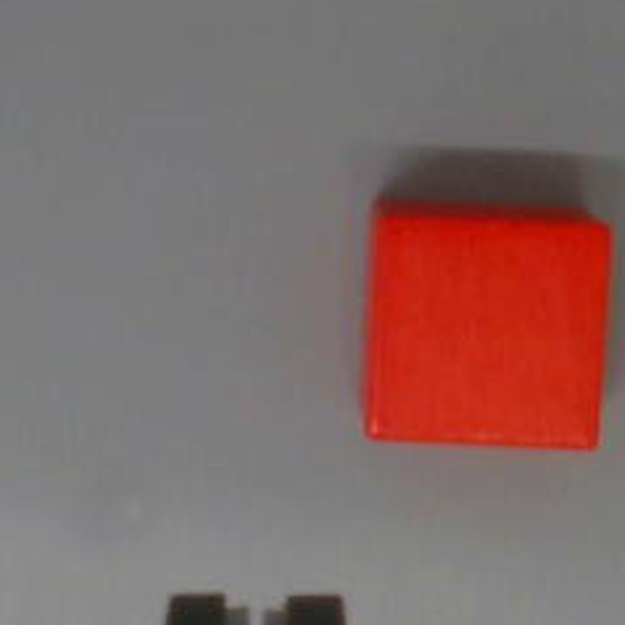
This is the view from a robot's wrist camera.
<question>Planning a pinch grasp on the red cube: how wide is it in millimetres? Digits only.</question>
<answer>44</answer>
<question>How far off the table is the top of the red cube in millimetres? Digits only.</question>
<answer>21</answer>
